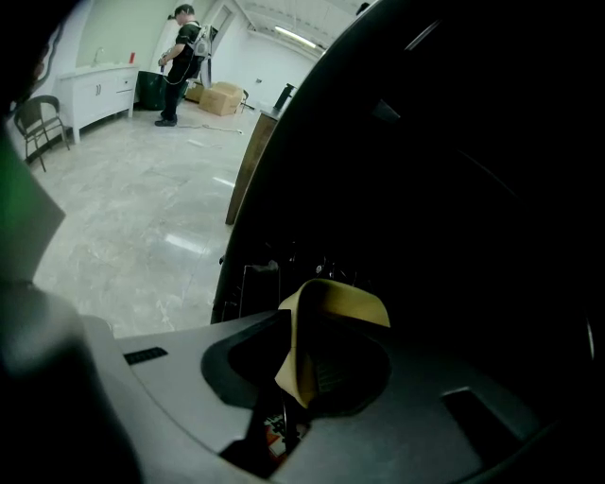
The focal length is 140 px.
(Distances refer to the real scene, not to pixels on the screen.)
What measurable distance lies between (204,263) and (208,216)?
0.371 m

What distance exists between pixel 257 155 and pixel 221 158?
1.169m

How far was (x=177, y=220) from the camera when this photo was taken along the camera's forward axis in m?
0.751

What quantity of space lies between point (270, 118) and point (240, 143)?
72.23 inches

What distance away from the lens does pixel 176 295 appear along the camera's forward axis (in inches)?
21.79

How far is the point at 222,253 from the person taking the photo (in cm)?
82.2

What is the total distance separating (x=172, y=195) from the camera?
32.03 inches

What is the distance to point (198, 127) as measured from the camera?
1.511m

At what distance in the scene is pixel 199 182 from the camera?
40.05 inches

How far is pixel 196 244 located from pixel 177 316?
0.425 metres

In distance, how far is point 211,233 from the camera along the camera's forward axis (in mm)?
852

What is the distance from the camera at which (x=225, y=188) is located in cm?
114.3

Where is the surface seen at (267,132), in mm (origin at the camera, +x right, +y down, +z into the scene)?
(-151, -478, 530)

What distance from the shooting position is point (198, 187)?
98.1cm

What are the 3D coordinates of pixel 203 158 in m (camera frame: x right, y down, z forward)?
(-1.043, -0.878, 1.207)

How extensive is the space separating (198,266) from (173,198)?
0.585 meters

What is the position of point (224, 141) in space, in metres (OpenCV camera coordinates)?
(-1.095, -1.409, 1.621)
